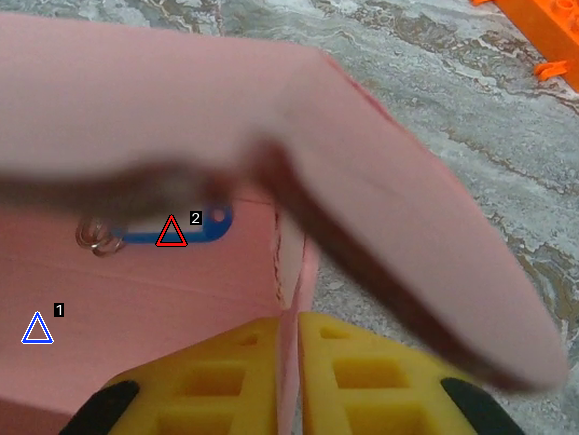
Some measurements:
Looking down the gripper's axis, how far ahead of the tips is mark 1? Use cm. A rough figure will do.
I'd say 5 cm.
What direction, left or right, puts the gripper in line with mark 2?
Going by the photo, left.
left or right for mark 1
Left.
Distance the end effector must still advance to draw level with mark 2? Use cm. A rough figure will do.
Close to 8 cm.
